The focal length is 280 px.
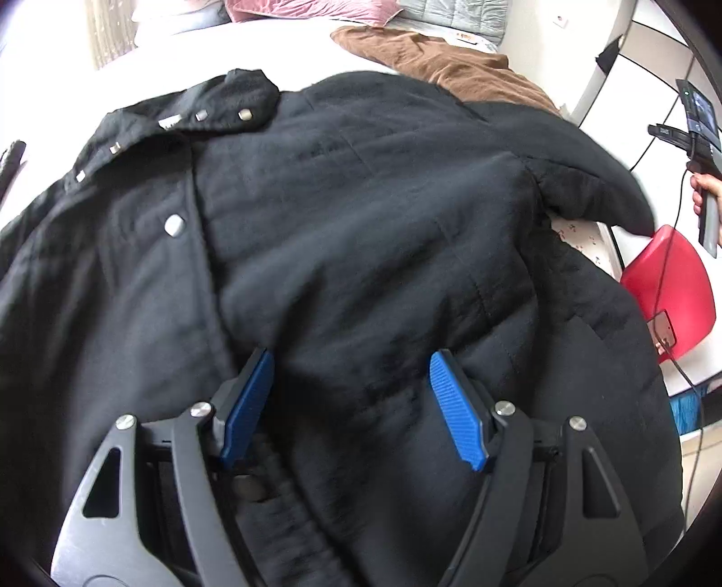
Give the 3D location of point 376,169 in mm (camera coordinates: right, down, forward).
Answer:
(16, -78, 173)

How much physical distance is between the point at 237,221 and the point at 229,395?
10.7 centimetres

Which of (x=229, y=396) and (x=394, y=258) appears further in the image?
(x=394, y=258)

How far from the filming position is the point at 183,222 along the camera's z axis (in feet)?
0.487

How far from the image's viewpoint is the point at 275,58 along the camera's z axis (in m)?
0.441

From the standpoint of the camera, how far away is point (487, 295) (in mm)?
133

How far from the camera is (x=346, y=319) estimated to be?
0.427ft

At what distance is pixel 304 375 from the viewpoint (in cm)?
12.2

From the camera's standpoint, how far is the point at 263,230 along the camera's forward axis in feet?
0.492

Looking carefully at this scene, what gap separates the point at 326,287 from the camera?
0.133 m

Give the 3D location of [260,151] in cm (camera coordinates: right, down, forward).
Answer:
(-6.8, -9.9, 17.9)

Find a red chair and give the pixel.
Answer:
(671,288)

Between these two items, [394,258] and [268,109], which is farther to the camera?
[268,109]

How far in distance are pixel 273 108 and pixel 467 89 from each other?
0.915 ft

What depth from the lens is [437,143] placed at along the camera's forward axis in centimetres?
18.2

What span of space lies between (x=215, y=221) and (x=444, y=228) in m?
0.134

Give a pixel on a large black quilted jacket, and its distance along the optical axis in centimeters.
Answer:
[361, 217], 14.9 centimeters

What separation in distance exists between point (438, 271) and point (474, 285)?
0.068ft
